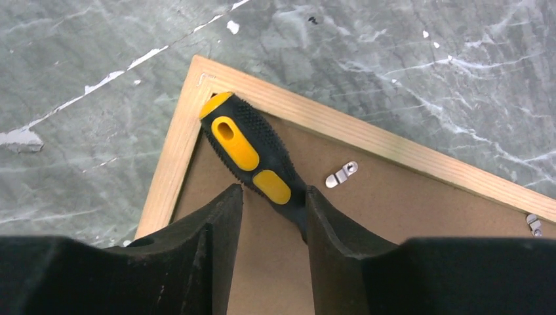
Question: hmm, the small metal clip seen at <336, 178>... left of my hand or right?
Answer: Right.

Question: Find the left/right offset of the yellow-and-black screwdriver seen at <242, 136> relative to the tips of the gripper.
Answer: 0.5 inches to the left.

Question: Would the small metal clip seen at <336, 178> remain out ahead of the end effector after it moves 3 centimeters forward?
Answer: Nope.

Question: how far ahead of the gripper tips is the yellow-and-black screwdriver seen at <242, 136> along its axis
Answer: 0.4 inches.

